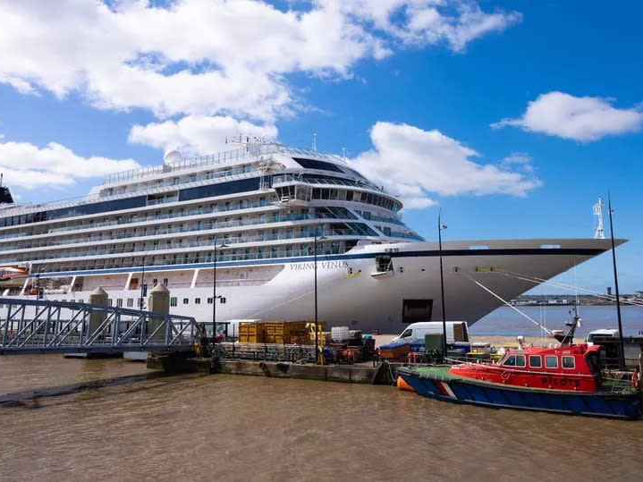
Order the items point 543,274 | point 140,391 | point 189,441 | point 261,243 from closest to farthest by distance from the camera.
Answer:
point 189,441, point 140,391, point 543,274, point 261,243

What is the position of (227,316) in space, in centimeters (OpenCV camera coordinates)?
(-667, 535, 3557)

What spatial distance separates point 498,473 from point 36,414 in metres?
15.5

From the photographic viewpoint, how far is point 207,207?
40627 millimetres

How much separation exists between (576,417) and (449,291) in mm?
14805

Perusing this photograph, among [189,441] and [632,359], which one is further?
[632,359]

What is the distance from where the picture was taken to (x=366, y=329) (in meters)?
33.0

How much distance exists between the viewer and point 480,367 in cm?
1755

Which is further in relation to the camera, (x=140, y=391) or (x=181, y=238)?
(x=181, y=238)

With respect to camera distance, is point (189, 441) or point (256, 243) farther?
point (256, 243)

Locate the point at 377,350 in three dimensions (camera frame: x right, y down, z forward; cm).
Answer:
(269, 521, 2363)

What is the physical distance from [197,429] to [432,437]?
6950mm

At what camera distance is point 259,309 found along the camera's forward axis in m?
33.9

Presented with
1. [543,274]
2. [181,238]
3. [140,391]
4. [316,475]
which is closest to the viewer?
[316,475]

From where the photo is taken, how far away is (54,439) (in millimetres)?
14531

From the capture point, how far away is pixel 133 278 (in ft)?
141

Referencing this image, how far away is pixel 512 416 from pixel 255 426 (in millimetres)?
8150

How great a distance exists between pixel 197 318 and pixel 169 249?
7.01 meters

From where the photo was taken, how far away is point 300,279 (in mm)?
32152

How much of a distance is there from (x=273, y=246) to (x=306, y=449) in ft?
74.8

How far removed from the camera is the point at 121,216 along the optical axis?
151ft

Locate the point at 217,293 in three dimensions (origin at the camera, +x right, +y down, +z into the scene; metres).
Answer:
(-7.47, 3.81, 36.07)

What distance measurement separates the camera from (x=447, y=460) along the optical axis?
38.9 ft
